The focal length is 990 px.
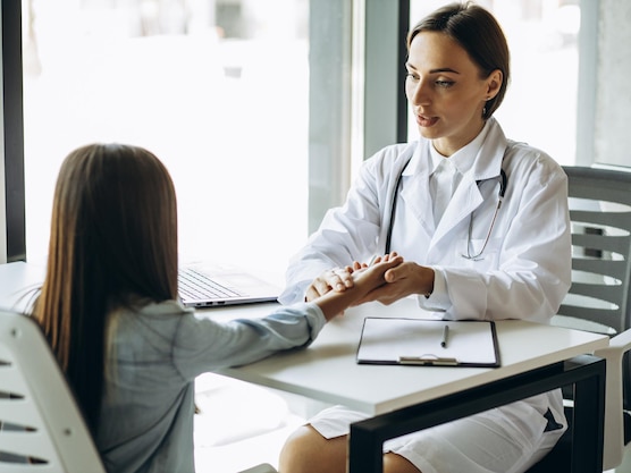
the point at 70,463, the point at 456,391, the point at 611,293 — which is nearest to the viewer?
the point at 70,463

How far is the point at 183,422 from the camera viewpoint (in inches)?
57.3

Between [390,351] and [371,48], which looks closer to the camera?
[390,351]

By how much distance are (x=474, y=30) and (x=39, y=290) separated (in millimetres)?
1107

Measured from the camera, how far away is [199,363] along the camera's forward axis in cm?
142

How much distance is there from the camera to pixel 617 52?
10.4ft

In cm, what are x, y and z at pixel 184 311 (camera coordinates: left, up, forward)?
(19, -11, 142)

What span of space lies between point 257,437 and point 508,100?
5.19 ft

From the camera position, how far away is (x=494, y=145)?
215 cm

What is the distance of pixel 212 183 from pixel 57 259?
5.91 ft

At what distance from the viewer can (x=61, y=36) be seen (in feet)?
8.53

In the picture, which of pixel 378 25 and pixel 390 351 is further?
pixel 378 25

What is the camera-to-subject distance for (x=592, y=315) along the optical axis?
2.33m

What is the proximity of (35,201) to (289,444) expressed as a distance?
1.08 metres

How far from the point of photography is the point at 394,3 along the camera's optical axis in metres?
3.47

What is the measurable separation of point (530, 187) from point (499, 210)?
0.08 m

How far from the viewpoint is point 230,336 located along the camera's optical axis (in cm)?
148

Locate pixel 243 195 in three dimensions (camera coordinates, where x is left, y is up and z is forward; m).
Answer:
(0.24, 0.13, 3.27)

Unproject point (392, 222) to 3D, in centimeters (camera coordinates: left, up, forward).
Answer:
(-17, 3, 225)

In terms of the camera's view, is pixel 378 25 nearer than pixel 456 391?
No

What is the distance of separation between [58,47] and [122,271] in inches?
55.2

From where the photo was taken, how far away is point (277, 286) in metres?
2.12

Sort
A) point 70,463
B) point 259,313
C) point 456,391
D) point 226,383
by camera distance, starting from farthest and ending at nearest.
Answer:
1. point 226,383
2. point 259,313
3. point 456,391
4. point 70,463
